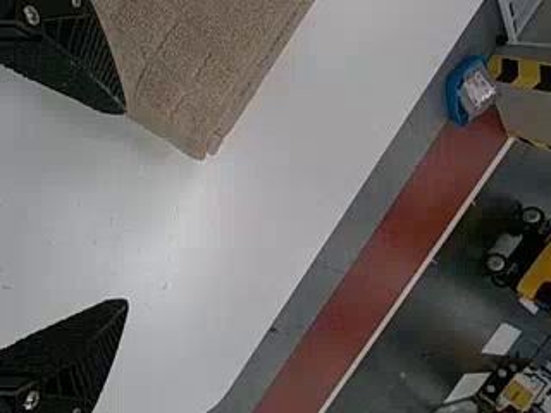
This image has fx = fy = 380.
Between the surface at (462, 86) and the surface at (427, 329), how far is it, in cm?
around 245.5 centimeters
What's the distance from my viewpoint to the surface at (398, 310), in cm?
around 280.1 centimeters
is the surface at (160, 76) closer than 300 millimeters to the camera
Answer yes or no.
yes
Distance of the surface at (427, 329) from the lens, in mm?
around 3471 millimeters
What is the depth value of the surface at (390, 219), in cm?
around 211.1 centimeters
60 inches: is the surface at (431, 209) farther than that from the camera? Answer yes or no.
yes
